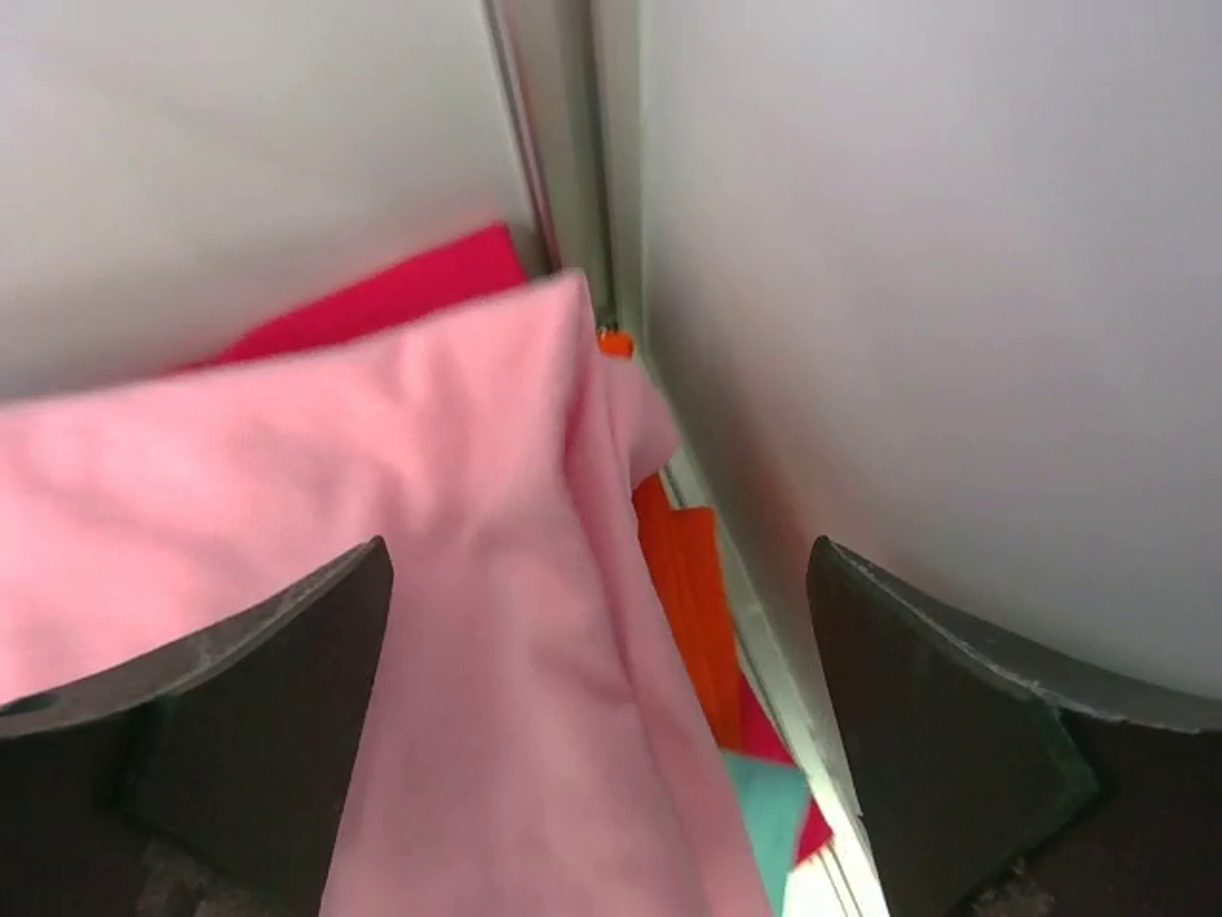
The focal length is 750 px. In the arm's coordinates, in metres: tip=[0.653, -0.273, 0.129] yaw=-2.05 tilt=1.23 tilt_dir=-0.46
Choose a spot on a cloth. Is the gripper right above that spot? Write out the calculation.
Cloth: pixel (541, 772)
Spot straight below the gripper: (601, 579)
Offset right in the picture ≈ -0.011 m
Offset up in the picture ≈ -0.039 m
Picture right, in the arm's axes = (cos(yaw), sin(yaw)) = (cos(-2.05), sin(-2.05)) = (-0.461, -0.887)
Picture up, in the arm's axes = (-sin(yaw), cos(yaw)) = (0.887, -0.461)
Move = offset right × picture right + offset up × picture up = -0.011 × (-0.461, -0.887) + (-0.039) × (0.887, -0.461) = (-0.030, 0.028) m
New position = tip + move = (0.653, -0.273) + (-0.030, 0.028) = (0.623, -0.245) m
Length of the move = √((-0.030)² + 0.028²) = 0.041 m
Lined up (within 0.02 m)? 0.041 ≥ 0.02, so no
